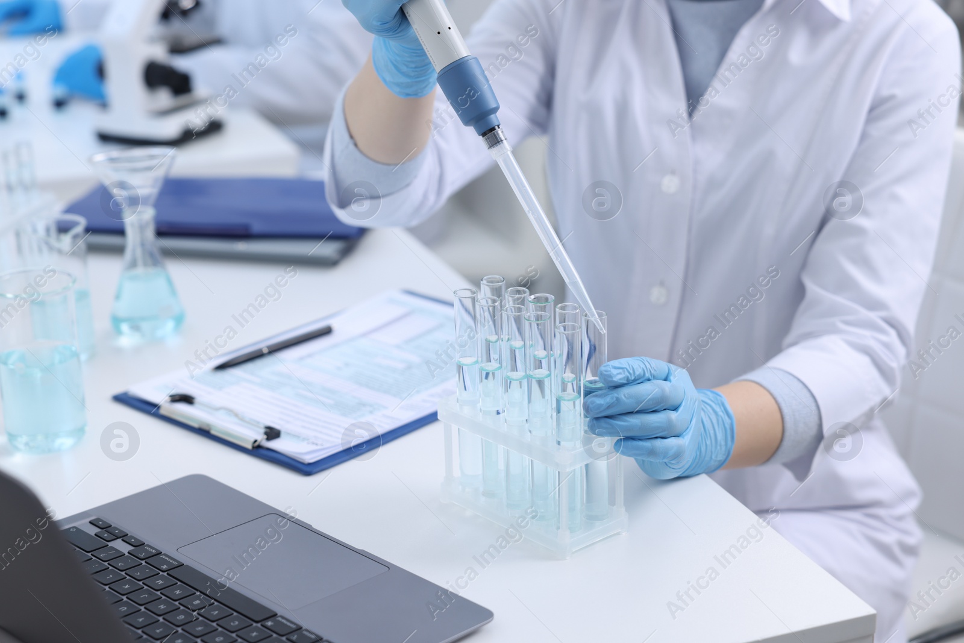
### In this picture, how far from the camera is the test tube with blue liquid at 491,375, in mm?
About 944 millimetres

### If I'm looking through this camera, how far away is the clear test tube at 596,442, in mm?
About 912 millimetres

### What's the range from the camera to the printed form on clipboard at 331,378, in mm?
About 1155 millimetres

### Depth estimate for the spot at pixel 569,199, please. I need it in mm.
About 1370 millimetres

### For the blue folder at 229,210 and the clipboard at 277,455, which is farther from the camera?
The blue folder

